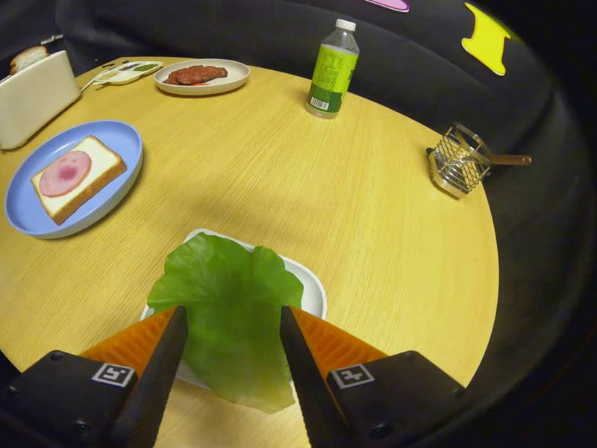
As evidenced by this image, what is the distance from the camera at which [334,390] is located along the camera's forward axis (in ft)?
0.224

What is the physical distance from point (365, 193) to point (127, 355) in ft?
1.006

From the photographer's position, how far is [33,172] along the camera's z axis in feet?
0.567

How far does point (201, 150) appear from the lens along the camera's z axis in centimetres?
29.1

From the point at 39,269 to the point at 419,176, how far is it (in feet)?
1.803

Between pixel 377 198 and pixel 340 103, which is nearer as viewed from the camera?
pixel 377 198

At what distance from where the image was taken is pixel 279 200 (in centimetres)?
27.1

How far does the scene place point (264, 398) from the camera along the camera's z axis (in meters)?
0.122

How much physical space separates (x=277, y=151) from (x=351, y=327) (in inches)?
10.26

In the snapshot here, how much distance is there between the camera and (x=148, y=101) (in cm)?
33.7

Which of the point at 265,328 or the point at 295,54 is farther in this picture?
the point at 295,54

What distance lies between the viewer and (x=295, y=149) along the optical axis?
32.9 centimetres

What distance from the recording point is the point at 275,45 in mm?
467

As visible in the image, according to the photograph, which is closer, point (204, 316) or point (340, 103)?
point (204, 316)

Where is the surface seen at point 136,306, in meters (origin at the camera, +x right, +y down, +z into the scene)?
(-0.138, 0.087, 0.170)

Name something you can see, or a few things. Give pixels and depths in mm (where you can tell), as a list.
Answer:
- round wooden table (279,163): 305 mm
- green bottle (332,70): 314 mm
- bread slice (102,157): 211 mm
- wire metal rack (458,163)
- small white tray (126,72): 374 mm
- cream toaster (25,100)

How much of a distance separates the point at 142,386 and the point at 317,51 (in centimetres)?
70.1

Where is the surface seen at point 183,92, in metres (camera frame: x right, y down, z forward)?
(-0.190, -0.273, 0.344)
